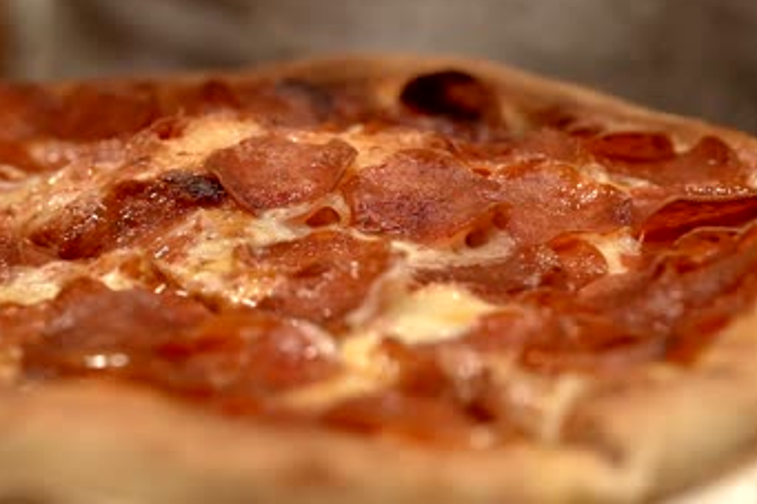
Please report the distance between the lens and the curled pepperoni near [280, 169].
55.7 centimeters
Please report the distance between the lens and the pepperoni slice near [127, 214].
54.4 centimeters
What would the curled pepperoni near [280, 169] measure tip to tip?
3.7 centimeters
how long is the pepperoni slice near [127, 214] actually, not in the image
4.8 centimeters
